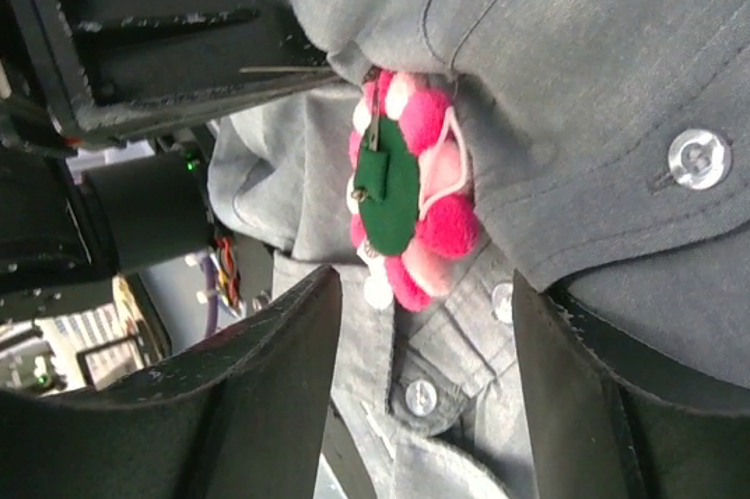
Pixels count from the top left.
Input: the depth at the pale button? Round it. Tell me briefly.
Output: Roughly 10 cm from the viewpoint.
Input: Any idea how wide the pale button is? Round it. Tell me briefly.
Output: Roughly 1 cm.
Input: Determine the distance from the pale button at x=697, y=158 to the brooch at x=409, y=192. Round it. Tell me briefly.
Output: About 7 cm apart.
